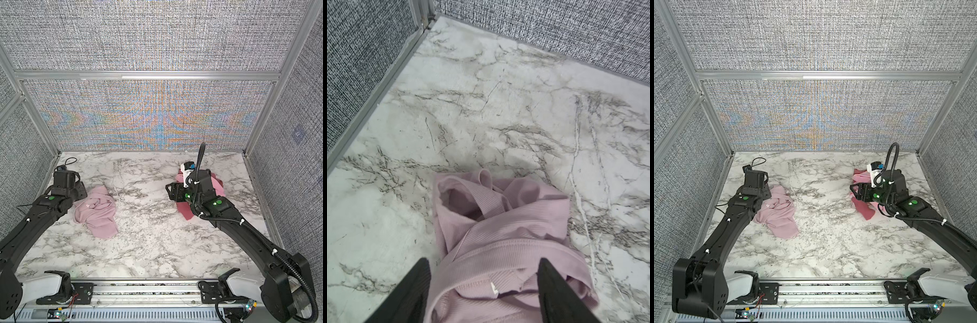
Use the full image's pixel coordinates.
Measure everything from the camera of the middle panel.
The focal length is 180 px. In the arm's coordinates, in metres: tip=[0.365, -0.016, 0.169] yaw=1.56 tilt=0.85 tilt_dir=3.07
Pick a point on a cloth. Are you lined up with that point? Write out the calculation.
Cloth: at (498, 232)
Going straight down, the gripper lands at: (474, 258)
Error right in the picture ≈ 0.025 m
Error up in the picture ≈ 0.022 m
Picture right, in the arm's axes = (cos(yaw), sin(yaw)) = (cos(1.56), sin(1.56)) = (0.011, 1.000)
Picture up, in the arm's axes = (-sin(yaw), cos(yaw)) = (-1.000, 0.011)
Move = error right × picture right + error up × picture up = 0.025 × (0.011, 1.000) + 0.022 × (-1.000, 0.011) = (-0.022, 0.025) m
New position = tip + move = (0.365, -0.016) + (-0.022, 0.025) = (0.343, 0.009) m
Distance to move = √((-0.022)² + 0.025²) = 0.033 m
Lined up (within 0.02 m)? 0.033 ≥ 0.02, so no
